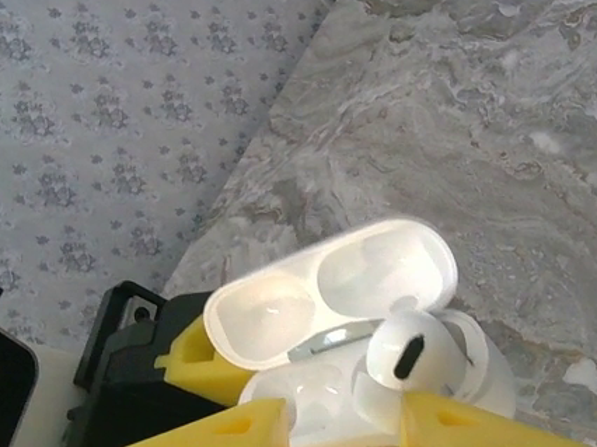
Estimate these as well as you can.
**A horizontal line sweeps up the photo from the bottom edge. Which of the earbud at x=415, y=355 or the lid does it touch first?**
the earbud

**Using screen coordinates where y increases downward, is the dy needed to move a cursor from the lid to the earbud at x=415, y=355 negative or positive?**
positive

